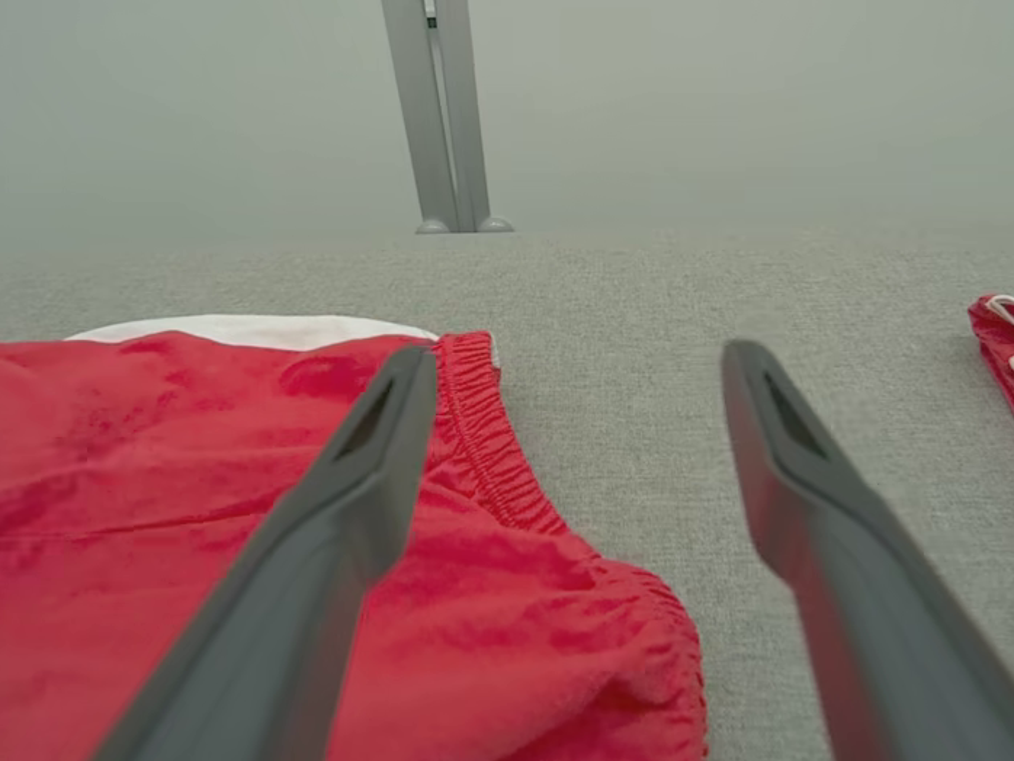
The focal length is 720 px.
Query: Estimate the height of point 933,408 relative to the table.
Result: 0.0 inches.
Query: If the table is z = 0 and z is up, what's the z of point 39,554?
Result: 1.2 inches.
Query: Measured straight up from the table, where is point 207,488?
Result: 1.2 inches.
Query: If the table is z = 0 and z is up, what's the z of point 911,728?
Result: 5.1 inches.
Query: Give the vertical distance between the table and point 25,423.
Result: 1.6 inches.
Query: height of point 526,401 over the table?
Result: 0.0 inches.
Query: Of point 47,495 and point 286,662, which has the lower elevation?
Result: Point 47,495.
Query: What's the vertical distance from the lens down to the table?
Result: 7.5 inches.
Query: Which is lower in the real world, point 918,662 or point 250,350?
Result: Point 250,350.
